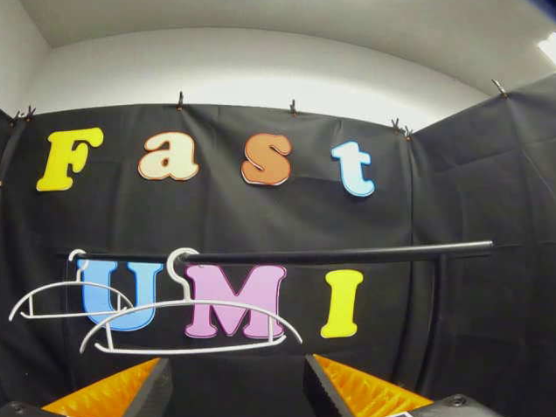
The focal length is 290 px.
Work out which of the matt black metal rail at <337, 254> and the spot at <304, 28> is closer to the camera. Answer: matt black metal rail at <337, 254>
Work out which of the spot at <198, 144> and the spot at <309, 345> is closer to the camera. Answer: spot at <309, 345>
Work out which of the spot at <61, 141> and the spot at <25, 225> is closer to the camera. Answer: spot at <25, 225>
How far does the camera sit from the spot at <283, 167>? [inches] Answer: 44.6
Not the pixel distance, the real one: how far is the matt black metal rail at <337, 254> from the spot at <309, 345>? [inches] Answer: 30.4
From the viewpoint of this shot, is the spot at <321, 198> under 30 inches away? Answer: no
Using depth, how far is the spot at <25, 225> from the spot at <304, 28>? [inches] Answer: 96.9
